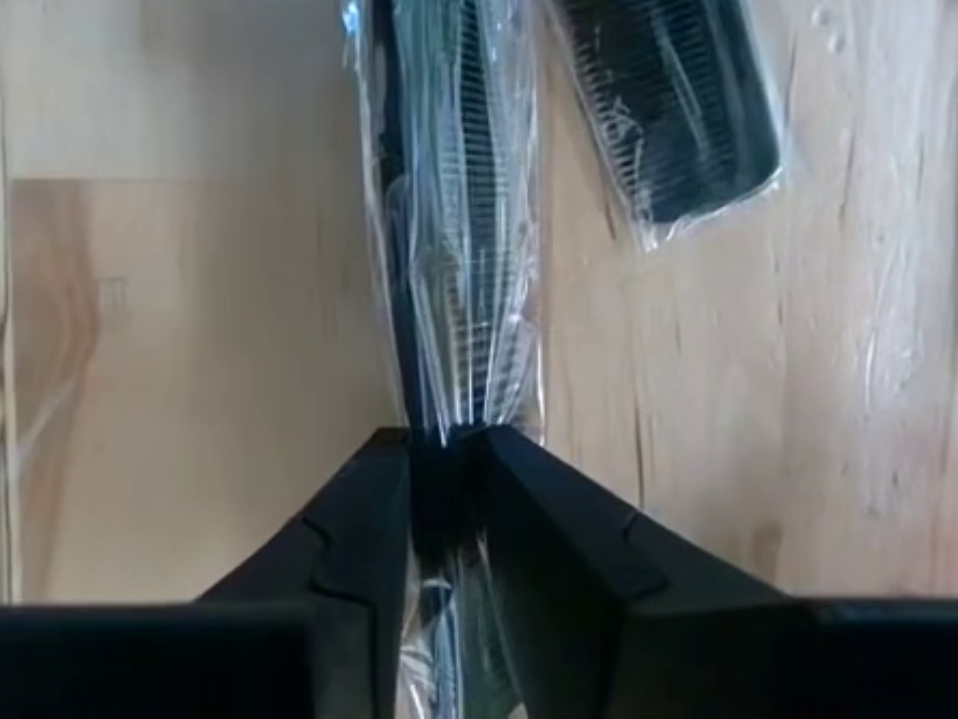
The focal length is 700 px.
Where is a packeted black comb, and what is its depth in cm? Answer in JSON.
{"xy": [646, 1], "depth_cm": 10.1}
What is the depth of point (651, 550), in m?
0.066
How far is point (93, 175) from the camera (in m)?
0.095
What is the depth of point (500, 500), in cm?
8.9
